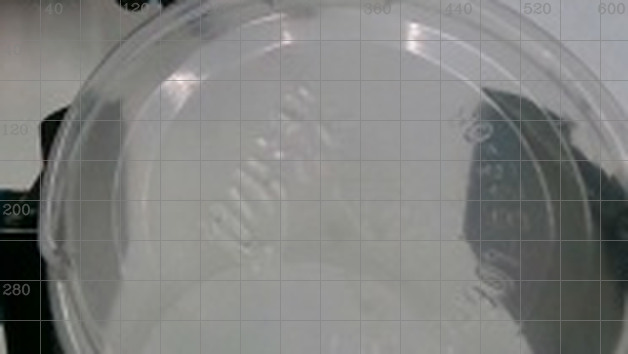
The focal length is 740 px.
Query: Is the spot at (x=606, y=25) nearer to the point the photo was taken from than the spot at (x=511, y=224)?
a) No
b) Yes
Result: a
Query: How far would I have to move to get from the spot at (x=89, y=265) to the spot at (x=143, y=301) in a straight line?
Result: 0.7 cm
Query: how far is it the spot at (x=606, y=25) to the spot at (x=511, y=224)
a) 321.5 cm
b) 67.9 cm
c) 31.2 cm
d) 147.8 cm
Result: c
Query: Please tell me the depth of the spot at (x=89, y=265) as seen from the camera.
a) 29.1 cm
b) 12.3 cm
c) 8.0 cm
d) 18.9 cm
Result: c
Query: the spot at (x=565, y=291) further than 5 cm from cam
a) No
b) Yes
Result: b
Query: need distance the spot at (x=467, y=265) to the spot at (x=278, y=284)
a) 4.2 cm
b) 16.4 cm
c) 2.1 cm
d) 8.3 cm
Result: c
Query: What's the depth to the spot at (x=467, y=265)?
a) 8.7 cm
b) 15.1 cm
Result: a
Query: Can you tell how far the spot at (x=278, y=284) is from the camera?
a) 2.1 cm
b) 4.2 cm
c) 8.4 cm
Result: c
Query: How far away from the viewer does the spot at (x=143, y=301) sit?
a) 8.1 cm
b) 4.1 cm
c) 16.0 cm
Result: a
